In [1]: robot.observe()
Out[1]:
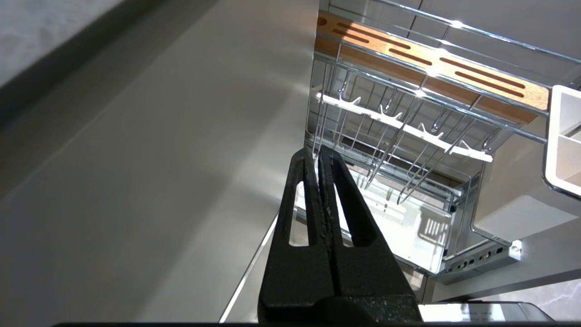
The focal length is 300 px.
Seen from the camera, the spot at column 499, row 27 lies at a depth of 49.2 centimeters.
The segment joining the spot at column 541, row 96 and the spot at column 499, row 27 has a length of 19.5 centimeters.
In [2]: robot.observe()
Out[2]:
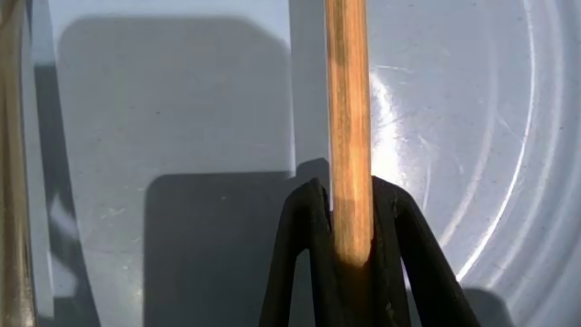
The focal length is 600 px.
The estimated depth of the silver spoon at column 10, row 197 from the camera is 13.9 centimeters.
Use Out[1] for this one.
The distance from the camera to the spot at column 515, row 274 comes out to 47.4 centimeters.
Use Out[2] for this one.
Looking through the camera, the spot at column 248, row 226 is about 14.5 centimeters away.
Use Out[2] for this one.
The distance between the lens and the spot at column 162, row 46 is 14.7 centimeters.
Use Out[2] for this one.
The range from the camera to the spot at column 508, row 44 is 14.5 centimeters.
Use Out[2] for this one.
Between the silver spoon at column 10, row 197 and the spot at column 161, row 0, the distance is 5.8 centimeters.
